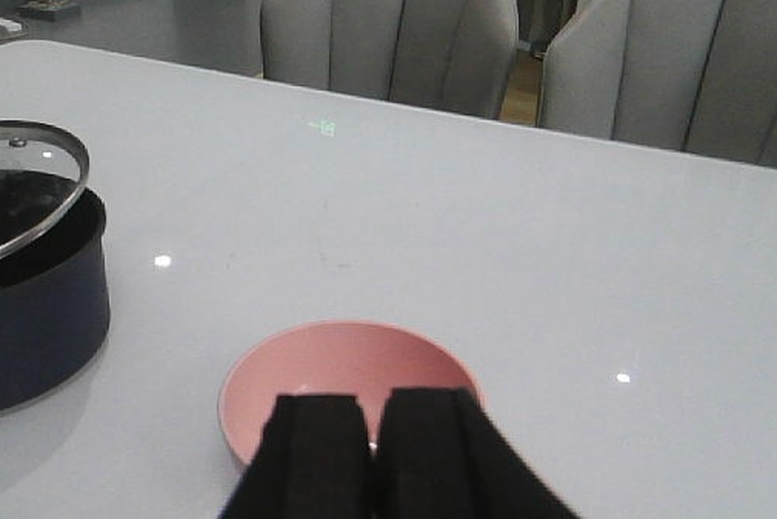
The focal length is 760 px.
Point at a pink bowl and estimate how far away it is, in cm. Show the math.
Position in the image: (362, 359)
Edge pixels: (218, 404), (458, 363)
Span in pixels = sqrt((458 - 218)^2 + (404 - 363)^2) = 243 px
Actual span ≈ 13.1 cm
Distance = focal length * actual span / span in pixels = 760 * 13.1 / 243 = 41.0 cm
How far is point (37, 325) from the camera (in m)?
0.432
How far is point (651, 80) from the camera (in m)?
1.204
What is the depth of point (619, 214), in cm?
70.5
